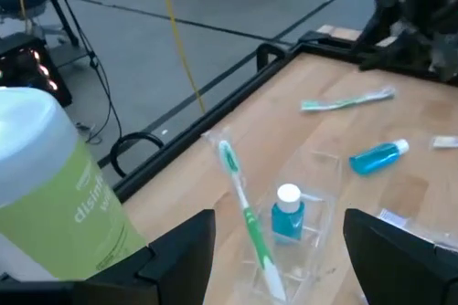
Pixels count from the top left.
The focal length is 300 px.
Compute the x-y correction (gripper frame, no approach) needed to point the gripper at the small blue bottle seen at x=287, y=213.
right 28 mm / down 100 mm
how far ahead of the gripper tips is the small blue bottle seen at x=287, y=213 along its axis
186 mm
